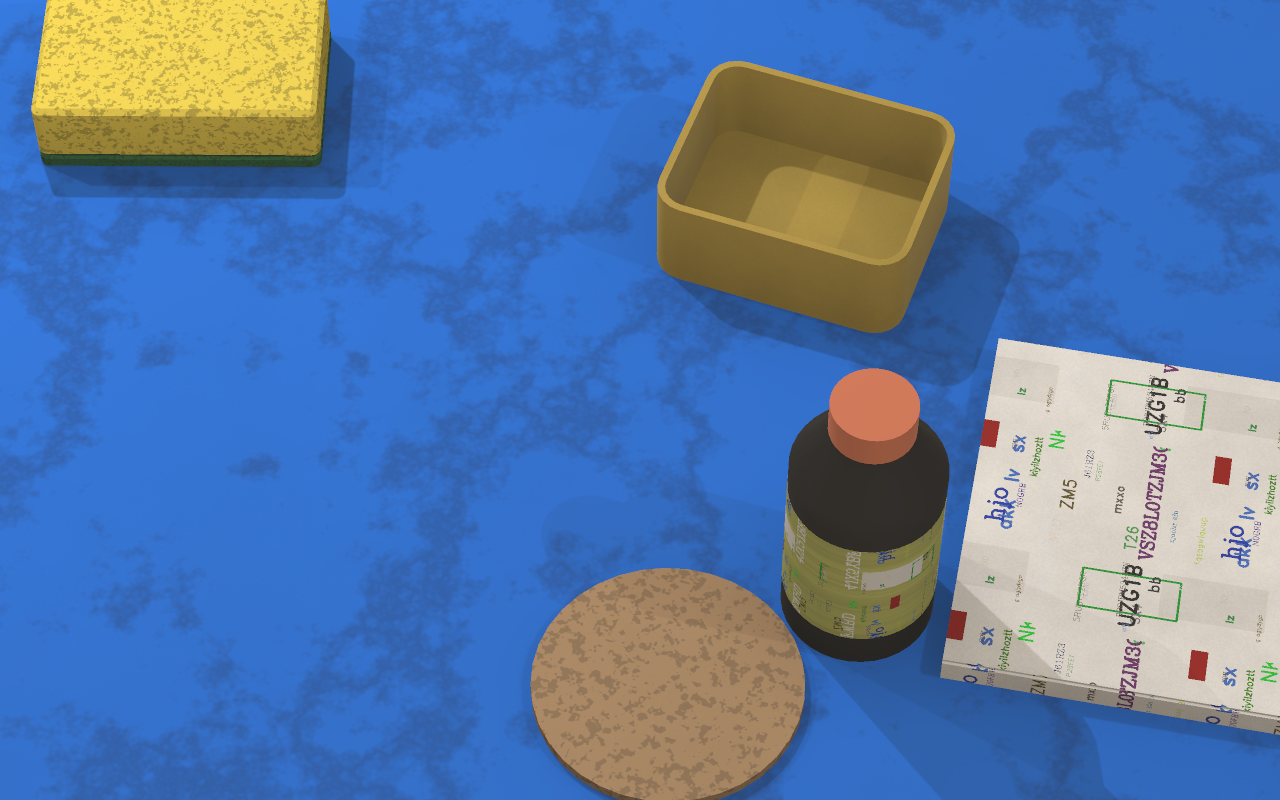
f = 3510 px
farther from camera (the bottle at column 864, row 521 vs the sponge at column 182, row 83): sponge
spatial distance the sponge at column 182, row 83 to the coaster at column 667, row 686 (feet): 1
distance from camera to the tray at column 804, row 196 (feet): 4
